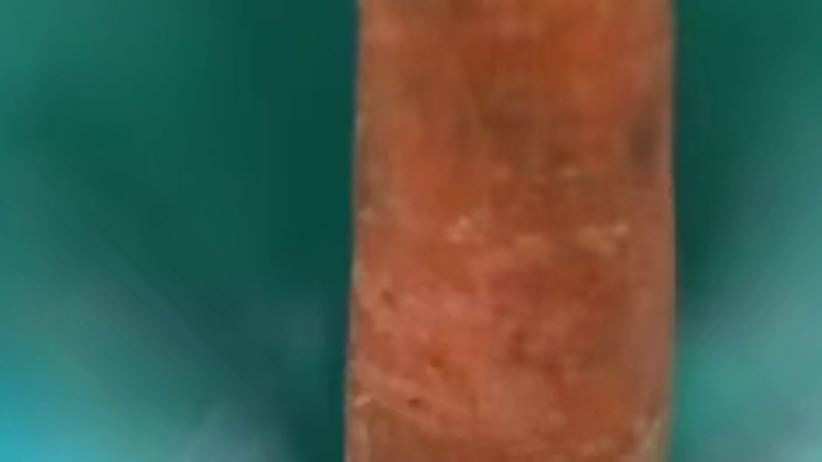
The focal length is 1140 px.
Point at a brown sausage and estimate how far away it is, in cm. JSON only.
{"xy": [519, 264], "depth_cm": 6.6}
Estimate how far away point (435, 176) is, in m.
0.066
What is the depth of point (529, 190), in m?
0.065
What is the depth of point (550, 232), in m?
0.066
